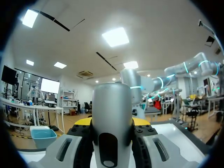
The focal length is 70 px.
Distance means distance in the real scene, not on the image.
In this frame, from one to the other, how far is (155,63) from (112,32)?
8.257 ft

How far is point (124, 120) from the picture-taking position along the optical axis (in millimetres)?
75

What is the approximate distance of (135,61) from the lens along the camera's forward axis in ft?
9.596

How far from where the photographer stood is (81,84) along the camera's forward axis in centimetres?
524.3

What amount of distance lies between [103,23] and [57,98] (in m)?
4.678

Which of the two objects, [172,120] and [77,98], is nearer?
[172,120]

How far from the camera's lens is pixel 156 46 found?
1.889 m

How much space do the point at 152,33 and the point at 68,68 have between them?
13.300 feet

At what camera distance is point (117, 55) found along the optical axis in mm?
2564

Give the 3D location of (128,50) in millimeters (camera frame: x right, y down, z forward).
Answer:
(504, -1234, 2281)

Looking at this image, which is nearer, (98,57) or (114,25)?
(114,25)

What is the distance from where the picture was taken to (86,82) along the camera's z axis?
5640mm

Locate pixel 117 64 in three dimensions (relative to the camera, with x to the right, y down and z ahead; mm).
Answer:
(150, -1003, 3305)

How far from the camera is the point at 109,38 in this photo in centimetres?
169.3

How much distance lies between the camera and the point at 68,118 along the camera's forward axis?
9.800 ft

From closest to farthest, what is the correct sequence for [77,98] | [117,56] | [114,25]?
[114,25] → [117,56] → [77,98]

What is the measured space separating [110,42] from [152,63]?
2.224m

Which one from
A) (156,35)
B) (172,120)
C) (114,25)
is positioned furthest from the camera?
(156,35)

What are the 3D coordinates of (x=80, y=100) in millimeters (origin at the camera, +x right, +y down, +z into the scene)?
(-2478, 991, 4981)

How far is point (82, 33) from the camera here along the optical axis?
144.7 centimetres

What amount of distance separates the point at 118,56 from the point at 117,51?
0.331 metres

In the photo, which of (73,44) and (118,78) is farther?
(118,78)

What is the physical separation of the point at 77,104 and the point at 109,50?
4.037m
